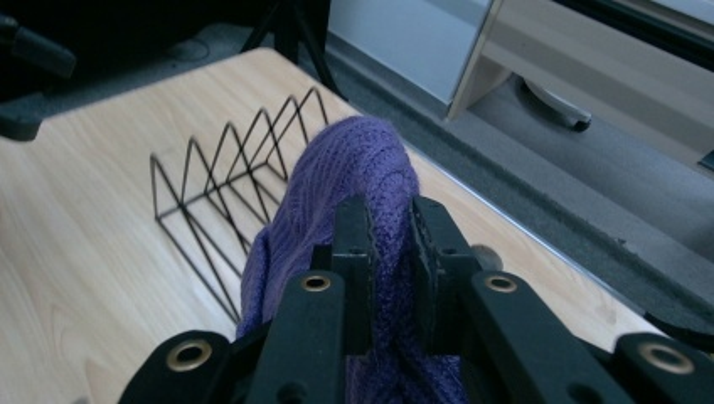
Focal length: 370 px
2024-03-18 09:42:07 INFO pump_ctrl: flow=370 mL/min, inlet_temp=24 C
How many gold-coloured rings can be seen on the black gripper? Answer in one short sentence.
There are four gold-coloured rings on the gripper.
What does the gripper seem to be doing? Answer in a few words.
Holding a purple knitted item
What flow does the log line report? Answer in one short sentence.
The log reports a flow of 370 mL/min.
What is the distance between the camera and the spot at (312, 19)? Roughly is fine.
approx. 1.5 m
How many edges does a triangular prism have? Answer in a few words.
Nine edges
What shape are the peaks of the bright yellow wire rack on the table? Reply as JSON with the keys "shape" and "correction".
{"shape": "triangular", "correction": "The wire rack is dark, not bright yellow."}
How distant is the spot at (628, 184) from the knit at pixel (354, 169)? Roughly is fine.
approx. 1.8 m
